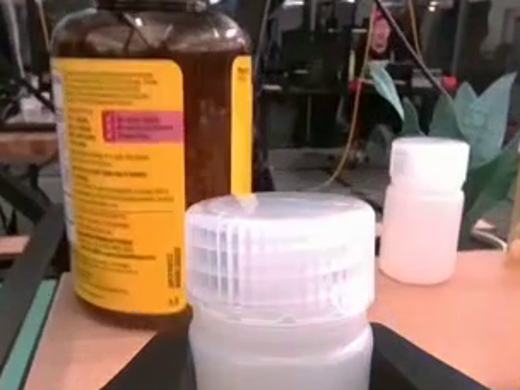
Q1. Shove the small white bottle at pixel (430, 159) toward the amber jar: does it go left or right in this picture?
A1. Left.

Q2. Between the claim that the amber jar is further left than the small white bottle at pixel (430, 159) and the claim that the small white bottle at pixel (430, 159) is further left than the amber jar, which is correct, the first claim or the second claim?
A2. The first claim.

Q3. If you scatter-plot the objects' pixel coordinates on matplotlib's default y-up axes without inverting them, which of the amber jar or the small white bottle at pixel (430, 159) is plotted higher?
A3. The small white bottle.

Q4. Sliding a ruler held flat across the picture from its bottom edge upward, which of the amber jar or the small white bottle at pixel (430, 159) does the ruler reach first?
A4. The small white bottle.

